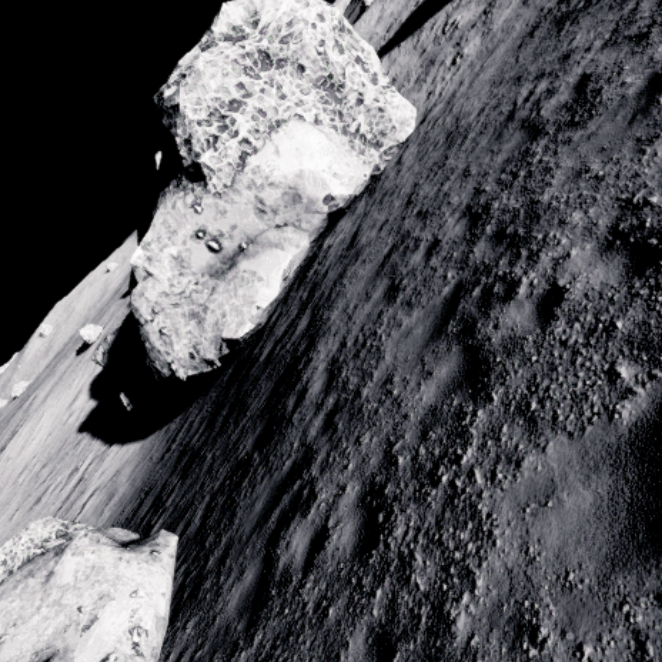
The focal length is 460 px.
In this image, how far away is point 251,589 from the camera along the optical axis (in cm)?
646

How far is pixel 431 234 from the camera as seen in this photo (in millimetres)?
9534

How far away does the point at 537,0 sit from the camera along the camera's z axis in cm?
1477

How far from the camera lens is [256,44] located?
13990 millimetres

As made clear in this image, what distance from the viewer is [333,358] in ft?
31.7

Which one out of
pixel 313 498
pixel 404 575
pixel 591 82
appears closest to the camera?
pixel 404 575

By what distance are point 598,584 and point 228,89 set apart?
15.0m

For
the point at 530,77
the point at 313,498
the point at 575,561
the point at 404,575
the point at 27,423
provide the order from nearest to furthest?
the point at 575,561 < the point at 404,575 < the point at 313,498 < the point at 530,77 < the point at 27,423

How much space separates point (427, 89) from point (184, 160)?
10835 millimetres

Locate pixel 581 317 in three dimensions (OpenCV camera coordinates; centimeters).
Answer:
(260, -14, 464)

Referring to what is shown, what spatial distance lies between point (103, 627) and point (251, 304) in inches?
398

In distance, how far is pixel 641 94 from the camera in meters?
6.45

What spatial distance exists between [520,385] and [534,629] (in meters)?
2.27

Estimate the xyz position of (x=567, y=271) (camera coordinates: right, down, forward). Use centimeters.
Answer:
(279, -70, 527)

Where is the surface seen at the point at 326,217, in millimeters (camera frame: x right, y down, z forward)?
(-144, -3767, 15047)

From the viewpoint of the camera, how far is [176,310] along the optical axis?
16.9m

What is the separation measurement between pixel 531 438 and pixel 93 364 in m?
45.6

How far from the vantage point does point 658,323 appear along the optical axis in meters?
3.86

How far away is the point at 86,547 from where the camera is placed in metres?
8.31

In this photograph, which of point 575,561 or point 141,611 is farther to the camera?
point 141,611

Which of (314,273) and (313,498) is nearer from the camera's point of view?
(313,498)

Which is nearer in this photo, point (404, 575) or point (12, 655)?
point (404, 575)

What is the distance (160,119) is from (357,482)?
13.9 meters
